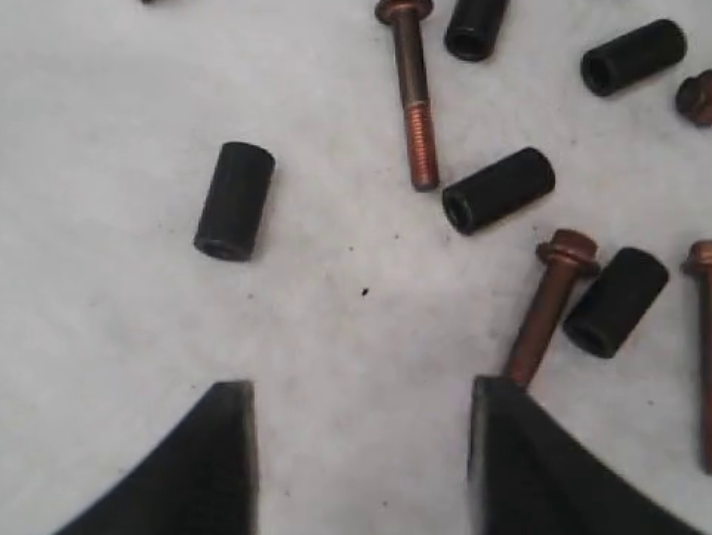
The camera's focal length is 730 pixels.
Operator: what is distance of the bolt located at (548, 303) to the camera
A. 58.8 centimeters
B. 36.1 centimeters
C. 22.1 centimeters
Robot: C. 22.1 centimeters
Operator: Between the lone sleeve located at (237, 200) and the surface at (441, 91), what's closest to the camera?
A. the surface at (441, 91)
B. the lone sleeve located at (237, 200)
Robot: B. the lone sleeve located at (237, 200)
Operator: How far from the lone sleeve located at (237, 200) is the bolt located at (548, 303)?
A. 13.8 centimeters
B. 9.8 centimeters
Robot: B. 9.8 centimeters
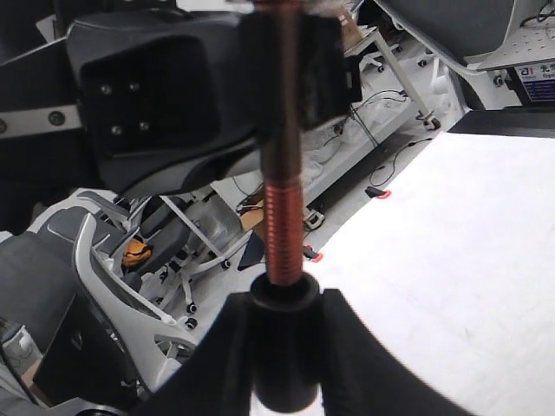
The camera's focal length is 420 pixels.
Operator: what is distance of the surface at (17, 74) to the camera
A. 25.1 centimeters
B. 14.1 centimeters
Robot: B. 14.1 centimeters
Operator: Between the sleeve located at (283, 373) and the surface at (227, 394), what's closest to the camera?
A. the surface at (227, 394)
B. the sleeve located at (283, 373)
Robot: A. the surface at (227, 394)
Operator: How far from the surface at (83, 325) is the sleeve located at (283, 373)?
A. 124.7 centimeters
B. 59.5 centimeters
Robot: A. 124.7 centimeters
